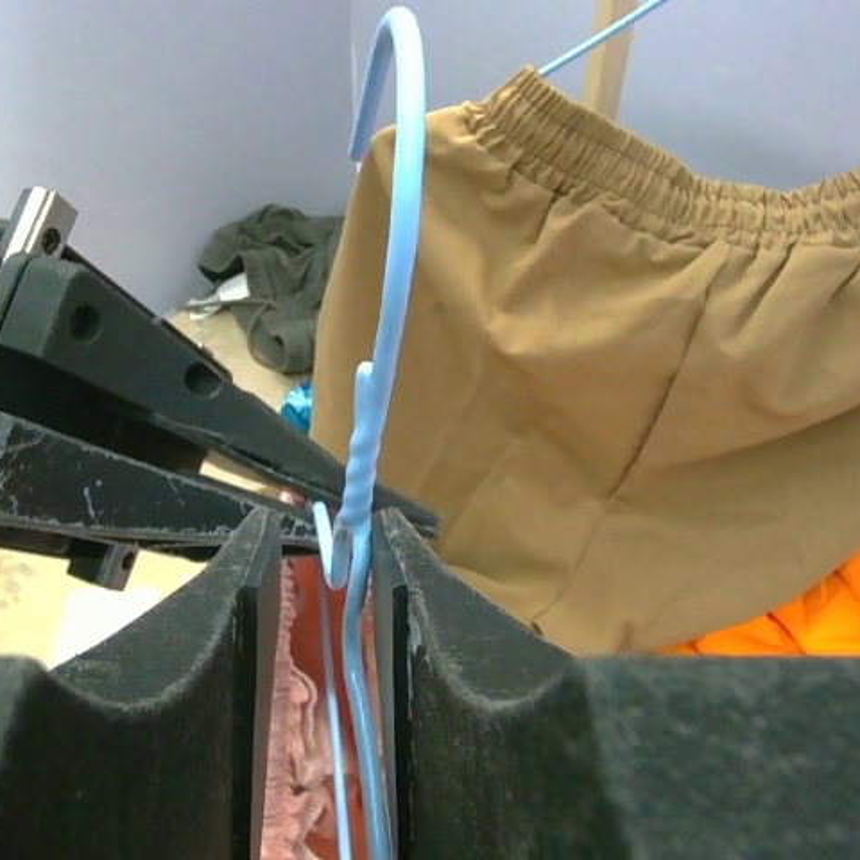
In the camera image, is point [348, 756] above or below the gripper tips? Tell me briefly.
In the camera image, point [348, 756] is below the gripper tips.
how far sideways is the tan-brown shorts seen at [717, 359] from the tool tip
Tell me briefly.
For the tan-brown shorts: 19.2 cm to the right.
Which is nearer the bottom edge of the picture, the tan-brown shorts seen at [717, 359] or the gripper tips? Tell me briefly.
The gripper tips are closer to the bottom edge than the tan-brown shorts seen at [717, 359].
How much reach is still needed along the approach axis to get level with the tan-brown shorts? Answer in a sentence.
It's 19.0 cm.
